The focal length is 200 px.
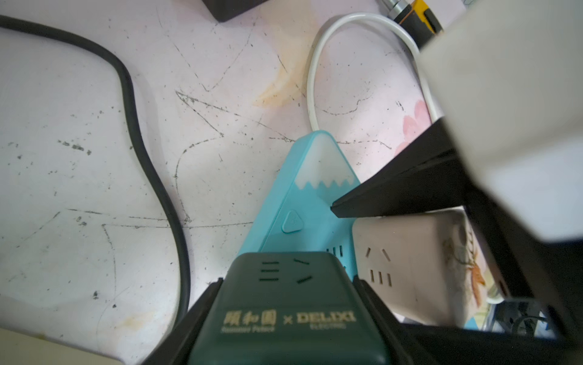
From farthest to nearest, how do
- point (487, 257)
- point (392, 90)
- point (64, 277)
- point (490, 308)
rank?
point (490, 308), point (392, 90), point (64, 277), point (487, 257)

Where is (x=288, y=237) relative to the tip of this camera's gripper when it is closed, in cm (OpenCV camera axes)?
(0.1, -1.4, 3.9)

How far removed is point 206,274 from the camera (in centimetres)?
16.5

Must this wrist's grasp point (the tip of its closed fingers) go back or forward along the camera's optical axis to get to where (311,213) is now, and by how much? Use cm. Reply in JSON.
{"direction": "forward", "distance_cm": 4.9}

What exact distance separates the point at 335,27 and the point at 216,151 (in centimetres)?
18.4

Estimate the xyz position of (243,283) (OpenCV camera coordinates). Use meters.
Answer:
(-0.017, 0.038, 0.078)

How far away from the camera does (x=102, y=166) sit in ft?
0.486

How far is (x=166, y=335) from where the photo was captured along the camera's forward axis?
0.151 m

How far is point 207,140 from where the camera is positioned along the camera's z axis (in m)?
0.176

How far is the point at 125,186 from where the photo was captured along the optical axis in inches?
5.97

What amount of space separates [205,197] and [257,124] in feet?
0.252

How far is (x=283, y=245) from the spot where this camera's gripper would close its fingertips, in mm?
38

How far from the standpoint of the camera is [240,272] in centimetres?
8.6

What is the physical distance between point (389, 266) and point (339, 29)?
0.796ft

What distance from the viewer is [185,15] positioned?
7.08 inches

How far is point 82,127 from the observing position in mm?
146

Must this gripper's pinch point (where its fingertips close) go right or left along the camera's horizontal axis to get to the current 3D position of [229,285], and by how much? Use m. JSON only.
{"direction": "left", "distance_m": 0.022}

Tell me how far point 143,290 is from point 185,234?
44 mm

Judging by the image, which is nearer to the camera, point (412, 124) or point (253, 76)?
point (253, 76)

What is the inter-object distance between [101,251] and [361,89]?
0.281m

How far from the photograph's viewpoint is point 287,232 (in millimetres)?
134

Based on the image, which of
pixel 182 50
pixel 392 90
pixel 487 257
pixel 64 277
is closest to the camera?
pixel 487 257

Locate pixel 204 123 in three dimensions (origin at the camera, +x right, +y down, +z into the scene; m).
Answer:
(-0.071, -0.044, 0.176)

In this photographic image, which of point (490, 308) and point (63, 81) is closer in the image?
point (63, 81)

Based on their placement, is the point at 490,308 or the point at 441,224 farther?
the point at 490,308

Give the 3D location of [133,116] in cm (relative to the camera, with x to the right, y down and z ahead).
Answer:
(-10.9, -4.1, 14.4)

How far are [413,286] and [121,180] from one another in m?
0.205
